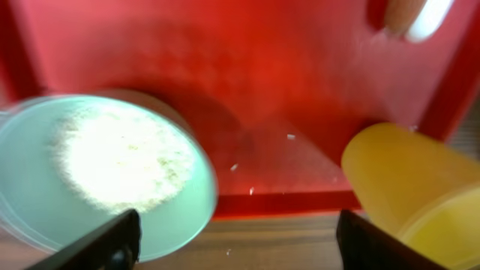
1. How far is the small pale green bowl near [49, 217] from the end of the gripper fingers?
Estimated at 5.7 inches.
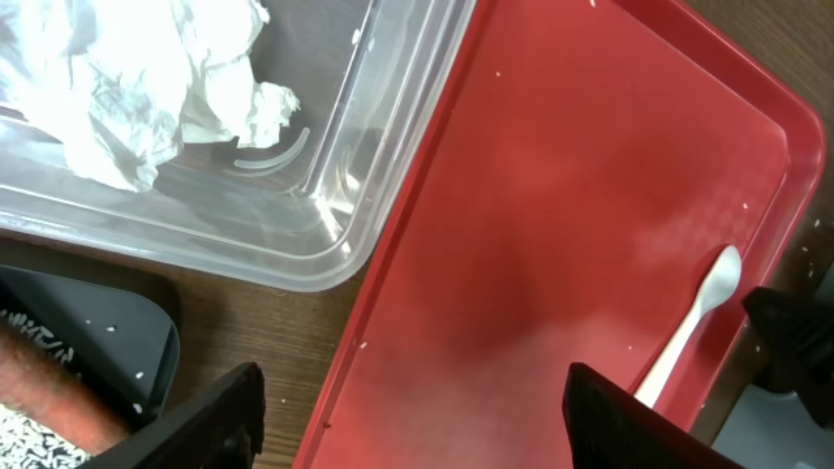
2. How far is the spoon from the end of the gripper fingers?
Estimated at 12.7 inches.
